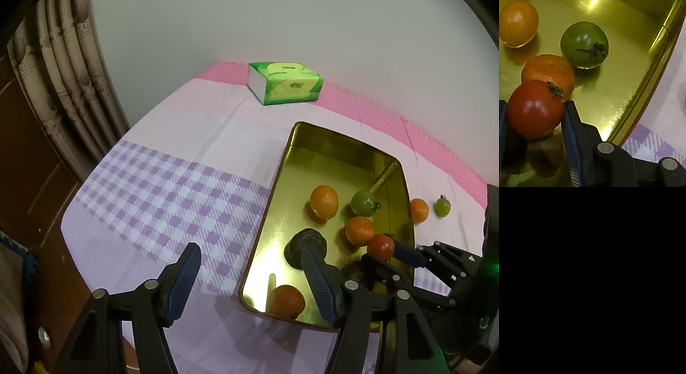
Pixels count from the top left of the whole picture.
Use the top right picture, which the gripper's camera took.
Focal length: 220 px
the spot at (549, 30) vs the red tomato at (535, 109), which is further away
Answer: The spot at (549, 30).
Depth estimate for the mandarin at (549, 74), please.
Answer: 135mm.
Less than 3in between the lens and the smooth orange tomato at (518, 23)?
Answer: No.
